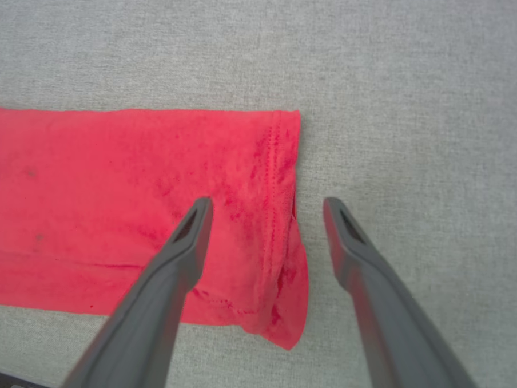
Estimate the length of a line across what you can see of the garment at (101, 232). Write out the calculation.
Physical size ≈ 12.5 cm
Edges: (98, 314), (107, 112)
Size in the image = √((107 − 98)² + (314 − 112)²) = 202 px
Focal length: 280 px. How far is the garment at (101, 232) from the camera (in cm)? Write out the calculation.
Distance from the camera = focal length × physical size ÷ size in the image = 280 × 12.5 ÷ 202 = 17.3 cm
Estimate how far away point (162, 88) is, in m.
0.19
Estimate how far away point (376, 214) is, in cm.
16.7
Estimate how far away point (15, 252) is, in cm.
17.4
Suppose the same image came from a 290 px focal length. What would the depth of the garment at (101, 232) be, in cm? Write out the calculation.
Distance from the camera = focal length × physical size ÷ size in the image = 290 × 12.5 ÷ 202 = 17.9 cm
